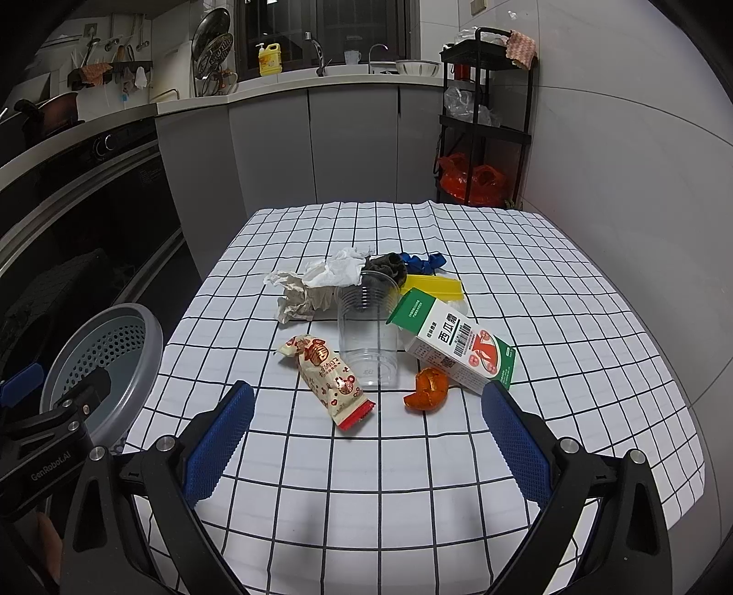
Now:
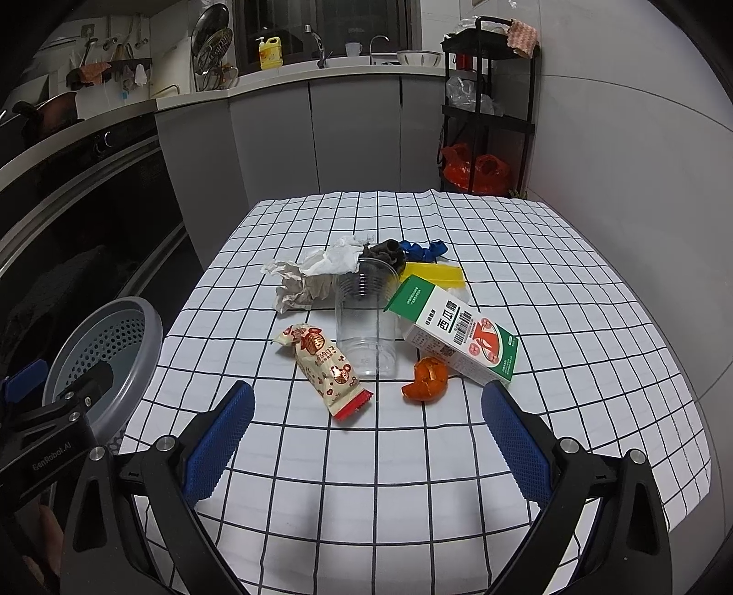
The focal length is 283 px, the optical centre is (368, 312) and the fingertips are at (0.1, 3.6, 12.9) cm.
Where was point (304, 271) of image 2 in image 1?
[307, 283]
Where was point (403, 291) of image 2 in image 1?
[405, 304]
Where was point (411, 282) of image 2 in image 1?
[412, 295]
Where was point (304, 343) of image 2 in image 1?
[308, 354]
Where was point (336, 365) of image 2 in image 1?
[340, 377]
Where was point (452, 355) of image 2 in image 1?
[453, 367]
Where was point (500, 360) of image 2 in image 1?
[498, 371]
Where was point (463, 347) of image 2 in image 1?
[463, 358]
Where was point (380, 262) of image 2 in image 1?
[381, 275]
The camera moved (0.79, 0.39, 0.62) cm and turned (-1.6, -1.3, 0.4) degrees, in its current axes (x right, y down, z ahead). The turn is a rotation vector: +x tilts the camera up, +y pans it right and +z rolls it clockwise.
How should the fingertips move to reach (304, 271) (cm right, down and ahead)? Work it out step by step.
Match in image 1: (307, 283)
Lens distortion: small
Without the rotation = (307, 283) rotated by (1.6, 1.3, -0.4) degrees = (313, 276)
Parallax in x = 313 − 304 = 9 px, too small to triangulate
Depth by eye ≈ 27.5 cm
Right of the camera ≈ -6.4 cm
Down from the camera ≈ -4.1 cm
From the fingertips = (right, down, depth) − fingertips = (-6.4, -4.1, 27.5) − (0.1, 3.6, 12.9) = (-6.5, -7.7, 14.6) cm
Between the fingers? no
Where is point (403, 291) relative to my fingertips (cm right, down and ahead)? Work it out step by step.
Match in image 1: (405, 304)
Lens distortion: small
Without the rotation = (405, 304) rotated by (1.6, 1.3, -0.4) degrees = (412, 296)
Parallax in x = 412 − 403 = 9 px, too small to triangulate
Depth by eye ≈ 24.1 cm
Right of the camera = (x − centre x) × depth / focal length = (403 − 368) × 24.1 / 283 = 3.0 cm
Down from the camera = (y − centre y) × depth / focal length = (291 − 312) × 24.1 / 283 = -1.8 cm
From the fingertips = (right, down, depth) − fingertips = (3.0, -1.8, 24.1) − (0.1, 3.6, 12.9) = (2.9, -5.4, 11.2) cm
Between the fingers? no
